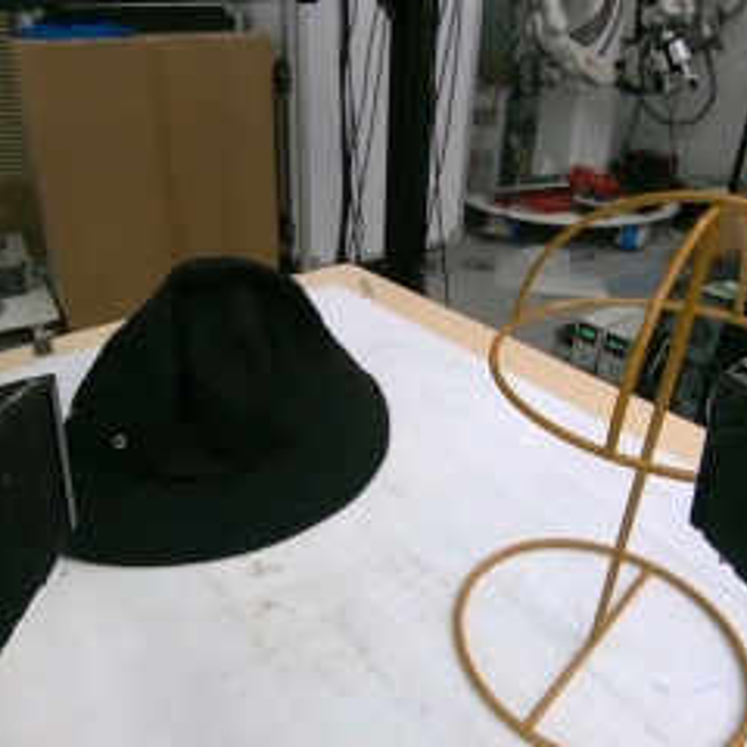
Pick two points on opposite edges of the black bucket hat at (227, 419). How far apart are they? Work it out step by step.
True size ≈ 20.8 cm
Edge pixels: (227, 259), (227, 555)
Size in the image = 555 − 259 = 296 px
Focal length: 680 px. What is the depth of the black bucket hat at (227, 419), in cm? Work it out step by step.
Depth = focal length × true size ÷ size in the image = 680 × 20.8 ÷ 296 = 47.8 cm
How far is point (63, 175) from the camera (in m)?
1.964
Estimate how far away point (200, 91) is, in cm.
208.0
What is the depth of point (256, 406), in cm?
49.5
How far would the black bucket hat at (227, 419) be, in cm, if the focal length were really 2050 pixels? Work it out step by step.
Depth = focal length × true size ÷ size in the image = 2050 × 20.8 ÷ 296 = 144.1 cm
